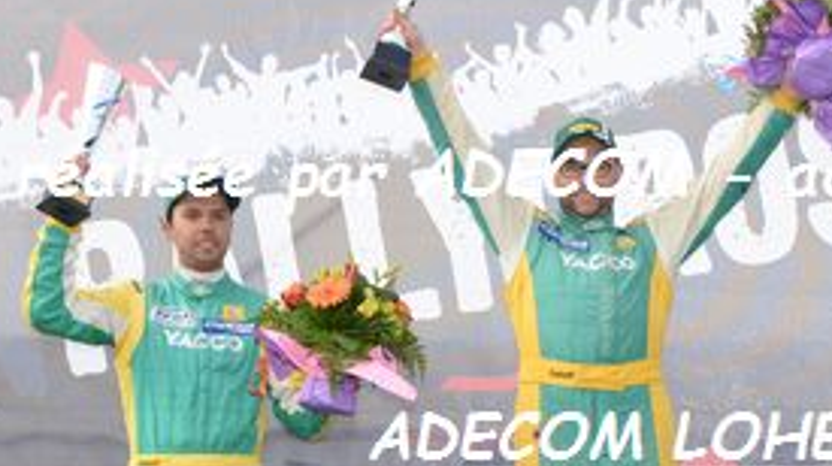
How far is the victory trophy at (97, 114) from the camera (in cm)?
475.0
